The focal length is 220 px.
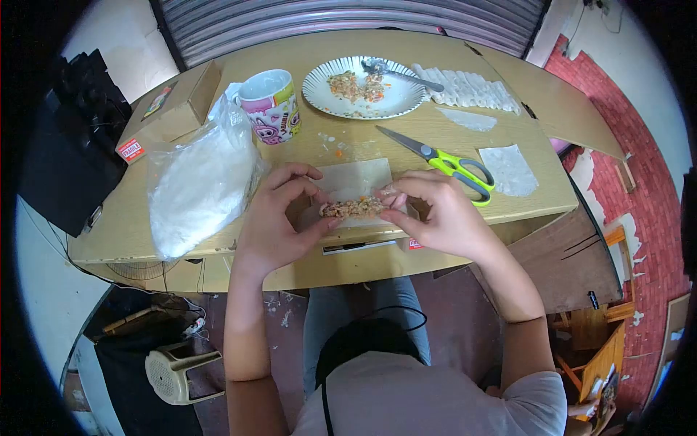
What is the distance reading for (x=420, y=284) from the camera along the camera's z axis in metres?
1.147

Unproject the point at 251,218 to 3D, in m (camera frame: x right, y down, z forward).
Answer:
(-0.114, -0.005, 0.220)

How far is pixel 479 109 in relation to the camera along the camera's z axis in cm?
36.9

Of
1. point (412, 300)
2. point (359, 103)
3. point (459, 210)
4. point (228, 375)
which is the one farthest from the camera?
point (412, 300)

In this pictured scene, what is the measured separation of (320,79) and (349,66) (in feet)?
0.248

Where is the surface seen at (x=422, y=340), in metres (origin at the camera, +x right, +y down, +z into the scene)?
(0.182, 0.331, 0.550)

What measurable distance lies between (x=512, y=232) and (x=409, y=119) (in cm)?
45.1

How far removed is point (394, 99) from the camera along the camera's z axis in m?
0.364

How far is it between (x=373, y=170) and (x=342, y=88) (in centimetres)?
18.6

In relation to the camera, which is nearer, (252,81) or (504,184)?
(252,81)

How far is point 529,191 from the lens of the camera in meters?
0.303

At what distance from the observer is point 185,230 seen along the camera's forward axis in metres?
0.241

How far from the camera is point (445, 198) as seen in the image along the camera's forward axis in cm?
20.4

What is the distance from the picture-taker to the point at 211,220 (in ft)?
0.816

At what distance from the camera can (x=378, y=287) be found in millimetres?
704

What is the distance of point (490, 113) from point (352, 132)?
30.8 cm

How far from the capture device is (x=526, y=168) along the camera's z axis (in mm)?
322

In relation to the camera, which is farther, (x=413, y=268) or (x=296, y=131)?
(x=413, y=268)

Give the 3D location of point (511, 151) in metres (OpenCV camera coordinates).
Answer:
(0.289, -0.136, 0.332)

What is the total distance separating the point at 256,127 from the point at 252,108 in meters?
0.042

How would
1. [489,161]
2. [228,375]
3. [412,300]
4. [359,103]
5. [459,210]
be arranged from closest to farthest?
[459,210], [228,375], [489,161], [359,103], [412,300]

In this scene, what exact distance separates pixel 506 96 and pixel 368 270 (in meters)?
0.653

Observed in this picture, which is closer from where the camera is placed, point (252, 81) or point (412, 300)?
point (252, 81)
